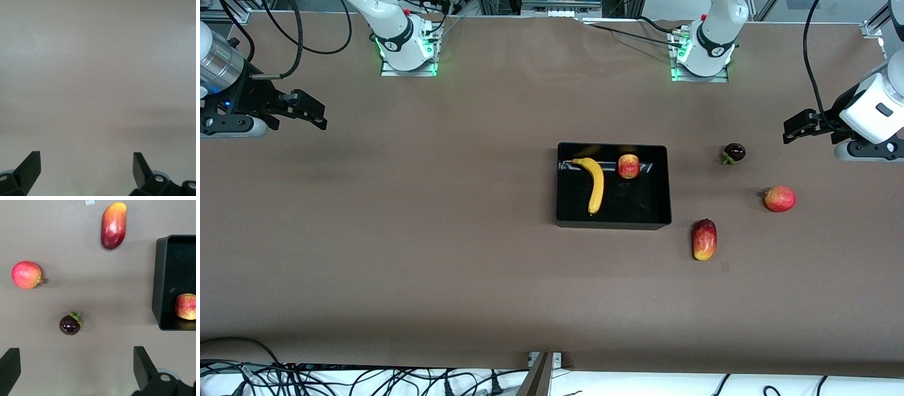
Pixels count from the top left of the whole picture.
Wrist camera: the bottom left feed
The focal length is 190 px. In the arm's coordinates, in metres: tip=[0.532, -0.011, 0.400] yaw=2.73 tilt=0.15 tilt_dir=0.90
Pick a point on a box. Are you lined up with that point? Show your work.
Box: pixel (159, 282)
Where the gripper would land: (91, 268)
Error right in the image ≈ 0.177 m
Error up in the image ≈ -0.030 m
Image right, in the arm's axes = (cos(yaw), sin(yaw)) = (cos(2.73), sin(2.73)) = (-0.916, 0.400)
Image up, in the arm's axes = (-sin(yaw), cos(yaw)) = (-0.400, -0.916)
Move = error right × image right + error up × image up = 0.177 × (-0.916, 0.400) + (-0.030) × (-0.400, -0.916) = (-0.150, 0.098) m
New position = tip + move = (0.532, -0.011) + (-0.150, 0.098) = (0.382, 0.087) m
Distance to move = √((-0.150)² + 0.098²) = 0.179 m
Lined up (within 0.02 m)? 0.179 ≥ 0.02, so no
